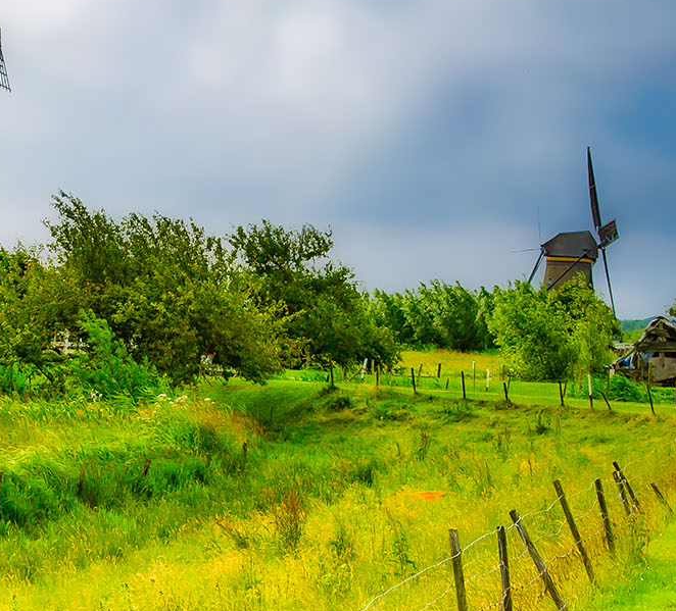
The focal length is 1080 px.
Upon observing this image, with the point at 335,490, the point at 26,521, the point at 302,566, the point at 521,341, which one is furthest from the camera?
the point at 521,341

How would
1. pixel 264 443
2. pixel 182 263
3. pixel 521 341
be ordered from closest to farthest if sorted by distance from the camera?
pixel 264 443, pixel 182 263, pixel 521 341

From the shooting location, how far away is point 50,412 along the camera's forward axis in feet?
96.0

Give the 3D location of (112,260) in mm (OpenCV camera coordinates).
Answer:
(-8617, -1692, 41309)

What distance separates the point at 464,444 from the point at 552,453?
4.55 metres

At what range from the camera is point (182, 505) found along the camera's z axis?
81.5ft

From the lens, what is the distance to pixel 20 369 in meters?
34.7

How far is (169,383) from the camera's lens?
38521 mm

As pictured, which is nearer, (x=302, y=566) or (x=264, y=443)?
(x=302, y=566)

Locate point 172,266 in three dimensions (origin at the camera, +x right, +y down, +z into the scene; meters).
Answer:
(-6.30, -1.44, 41.03)

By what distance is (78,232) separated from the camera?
41816mm

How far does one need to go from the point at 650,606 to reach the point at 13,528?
40.5 feet

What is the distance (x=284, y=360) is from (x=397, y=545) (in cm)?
2749

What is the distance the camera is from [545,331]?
49.5 m

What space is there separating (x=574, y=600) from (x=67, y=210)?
32.8 meters

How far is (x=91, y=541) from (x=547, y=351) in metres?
32.3

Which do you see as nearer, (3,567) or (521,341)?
(3,567)

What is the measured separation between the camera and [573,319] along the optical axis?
54.1 m

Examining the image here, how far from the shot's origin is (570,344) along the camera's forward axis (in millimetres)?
48884

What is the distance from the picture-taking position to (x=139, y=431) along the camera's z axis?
2864cm

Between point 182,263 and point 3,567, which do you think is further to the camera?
point 182,263

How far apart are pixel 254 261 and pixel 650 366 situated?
23.0m

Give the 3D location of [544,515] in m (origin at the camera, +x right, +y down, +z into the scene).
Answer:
(4.01, 4.10, 20.99)
